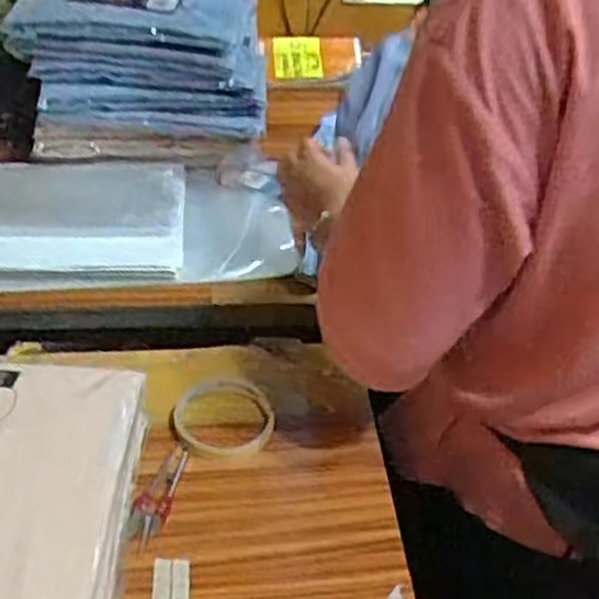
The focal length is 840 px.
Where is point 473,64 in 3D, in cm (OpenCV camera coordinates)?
(10.0, -13.5, 48.2)

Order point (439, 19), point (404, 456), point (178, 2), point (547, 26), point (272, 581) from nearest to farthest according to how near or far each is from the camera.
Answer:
1. point (547, 26)
2. point (439, 19)
3. point (272, 581)
4. point (404, 456)
5. point (178, 2)

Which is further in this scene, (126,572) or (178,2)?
(178,2)

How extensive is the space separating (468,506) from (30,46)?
0.643m

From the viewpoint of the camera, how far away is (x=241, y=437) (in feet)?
2.344

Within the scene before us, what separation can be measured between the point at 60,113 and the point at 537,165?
61.6 centimetres

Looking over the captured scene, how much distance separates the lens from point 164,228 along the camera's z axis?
35.41 inches

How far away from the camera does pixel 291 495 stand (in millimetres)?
668

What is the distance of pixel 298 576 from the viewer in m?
0.617

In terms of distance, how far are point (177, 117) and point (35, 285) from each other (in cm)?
25.2

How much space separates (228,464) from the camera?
27.03 inches

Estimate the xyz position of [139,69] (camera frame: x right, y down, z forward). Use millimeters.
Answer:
(-172, -248, 918)

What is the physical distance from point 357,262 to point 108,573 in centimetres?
27.1

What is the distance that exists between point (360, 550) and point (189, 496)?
0.141m

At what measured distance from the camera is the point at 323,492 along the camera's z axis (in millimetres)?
673

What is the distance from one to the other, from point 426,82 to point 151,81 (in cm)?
52.4

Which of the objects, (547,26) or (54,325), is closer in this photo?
(547,26)

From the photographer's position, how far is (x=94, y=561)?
0.544 metres

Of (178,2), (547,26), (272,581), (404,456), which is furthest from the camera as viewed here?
(178,2)

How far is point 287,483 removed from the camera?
0.677m

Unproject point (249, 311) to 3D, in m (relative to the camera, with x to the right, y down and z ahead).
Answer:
(-0.050, 0.012, 0.848)

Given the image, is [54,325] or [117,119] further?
[117,119]

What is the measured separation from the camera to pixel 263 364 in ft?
2.536
